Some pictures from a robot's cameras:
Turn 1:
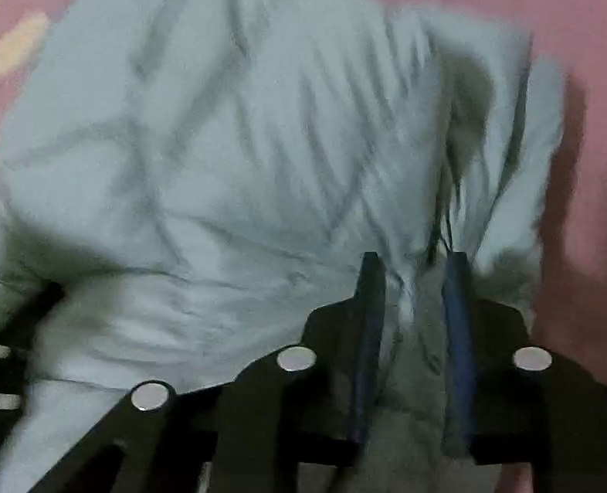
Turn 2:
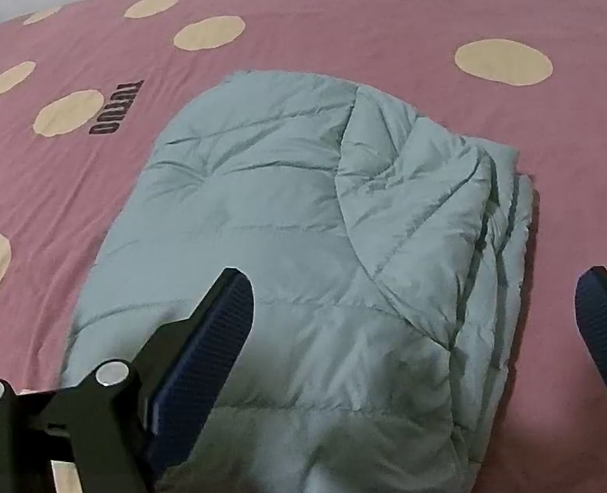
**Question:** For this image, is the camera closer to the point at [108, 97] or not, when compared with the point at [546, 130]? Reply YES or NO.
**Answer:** NO

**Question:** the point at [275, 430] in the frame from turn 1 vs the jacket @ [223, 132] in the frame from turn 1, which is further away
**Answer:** The jacket @ [223, 132] in the frame from turn 1

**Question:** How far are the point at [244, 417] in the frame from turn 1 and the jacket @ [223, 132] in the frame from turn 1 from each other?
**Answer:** Approximately 9.9 centimetres

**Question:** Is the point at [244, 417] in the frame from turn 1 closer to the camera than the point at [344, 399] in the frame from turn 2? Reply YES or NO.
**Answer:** YES

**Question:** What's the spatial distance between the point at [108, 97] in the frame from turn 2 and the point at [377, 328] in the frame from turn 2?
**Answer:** Approximately 48.4 centimetres

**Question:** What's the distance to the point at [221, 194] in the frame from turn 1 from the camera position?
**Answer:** Approximately 14.9 centimetres

